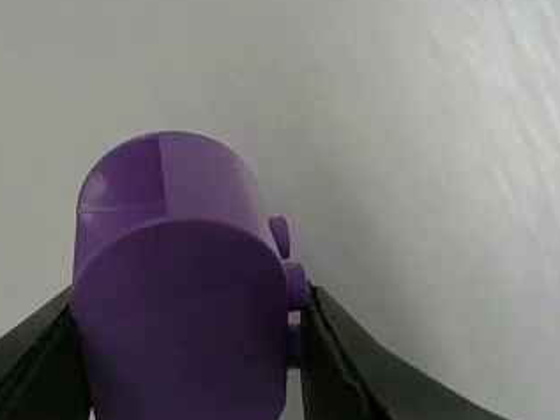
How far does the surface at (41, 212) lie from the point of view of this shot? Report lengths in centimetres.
28.2
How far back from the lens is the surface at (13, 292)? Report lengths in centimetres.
28.7
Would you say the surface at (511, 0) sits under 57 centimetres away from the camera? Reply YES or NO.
YES.
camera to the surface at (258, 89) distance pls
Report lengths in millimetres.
260
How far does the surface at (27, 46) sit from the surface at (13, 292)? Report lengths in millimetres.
103
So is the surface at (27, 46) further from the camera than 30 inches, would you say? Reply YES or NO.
NO.
